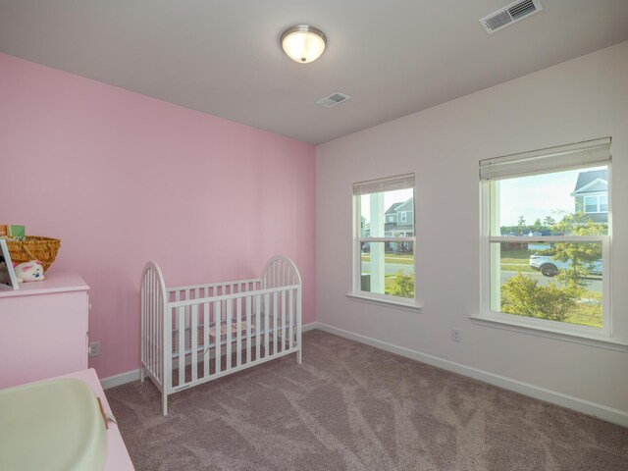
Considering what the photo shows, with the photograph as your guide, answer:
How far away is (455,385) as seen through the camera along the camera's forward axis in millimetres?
2365

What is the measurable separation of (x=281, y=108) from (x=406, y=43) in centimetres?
123

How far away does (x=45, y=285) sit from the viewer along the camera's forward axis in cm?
129

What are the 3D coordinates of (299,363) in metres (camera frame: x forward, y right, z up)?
(2.74, -0.13, -1.13)

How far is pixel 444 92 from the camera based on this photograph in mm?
2463

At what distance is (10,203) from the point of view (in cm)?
197

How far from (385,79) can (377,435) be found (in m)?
2.33

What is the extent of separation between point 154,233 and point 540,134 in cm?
299

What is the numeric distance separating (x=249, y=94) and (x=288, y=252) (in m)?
1.72

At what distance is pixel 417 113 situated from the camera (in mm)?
2846

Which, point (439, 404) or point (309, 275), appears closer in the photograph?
point (439, 404)

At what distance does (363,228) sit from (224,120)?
1.80 meters

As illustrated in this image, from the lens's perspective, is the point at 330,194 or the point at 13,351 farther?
the point at 330,194

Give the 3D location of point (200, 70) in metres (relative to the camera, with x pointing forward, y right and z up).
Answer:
(2.12, -0.77, 1.13)

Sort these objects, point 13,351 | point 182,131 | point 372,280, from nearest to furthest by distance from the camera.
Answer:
point 13,351 < point 182,131 < point 372,280

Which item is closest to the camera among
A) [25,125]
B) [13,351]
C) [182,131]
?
[13,351]

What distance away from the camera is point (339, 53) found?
194 cm

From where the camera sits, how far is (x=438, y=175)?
2719mm

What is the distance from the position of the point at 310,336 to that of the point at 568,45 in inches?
127

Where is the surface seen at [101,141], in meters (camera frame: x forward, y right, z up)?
(2.30, -1.57, 0.69)

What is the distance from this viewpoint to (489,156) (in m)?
2.41

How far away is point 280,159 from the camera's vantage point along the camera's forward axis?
346cm

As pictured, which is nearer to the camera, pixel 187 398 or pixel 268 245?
pixel 187 398
